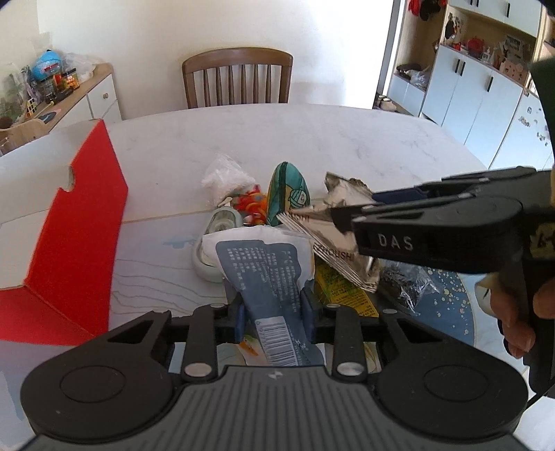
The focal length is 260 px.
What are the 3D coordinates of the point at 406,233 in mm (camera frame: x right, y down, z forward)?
(54, 1, 98)

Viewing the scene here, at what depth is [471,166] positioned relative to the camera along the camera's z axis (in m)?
0.411

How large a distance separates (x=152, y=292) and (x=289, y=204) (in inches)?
5.81

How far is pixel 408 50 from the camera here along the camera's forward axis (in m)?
2.156

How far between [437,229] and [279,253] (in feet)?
0.297

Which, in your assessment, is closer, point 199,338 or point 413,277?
point 199,338

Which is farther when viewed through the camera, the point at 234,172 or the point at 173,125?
the point at 173,125

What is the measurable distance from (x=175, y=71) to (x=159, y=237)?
3.248 ft

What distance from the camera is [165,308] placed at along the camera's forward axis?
205 millimetres

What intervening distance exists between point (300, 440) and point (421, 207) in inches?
4.41

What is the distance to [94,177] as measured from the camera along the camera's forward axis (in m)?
0.202

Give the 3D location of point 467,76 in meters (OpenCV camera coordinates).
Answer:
(1.612, -1.293, 1.428)

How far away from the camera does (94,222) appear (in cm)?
19.6

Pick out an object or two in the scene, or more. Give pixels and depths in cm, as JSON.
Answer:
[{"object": "orange toy", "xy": [252, 208], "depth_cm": 26.9}, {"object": "pale green tape dispenser", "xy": [207, 272], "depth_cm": 22.0}, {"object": "teal egg-shaped pouch", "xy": [288, 198], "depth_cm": 22.3}, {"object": "yellow packet", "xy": [342, 288], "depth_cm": 19.3}, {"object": "red box", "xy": [80, 222], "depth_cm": 16.9}, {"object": "white fluffy bag", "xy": [225, 177], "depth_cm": 28.0}]

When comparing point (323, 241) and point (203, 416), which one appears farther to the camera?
point (323, 241)

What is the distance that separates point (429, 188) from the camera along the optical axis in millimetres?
166

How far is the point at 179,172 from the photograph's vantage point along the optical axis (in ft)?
1.075

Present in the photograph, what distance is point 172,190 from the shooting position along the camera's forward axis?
304 millimetres
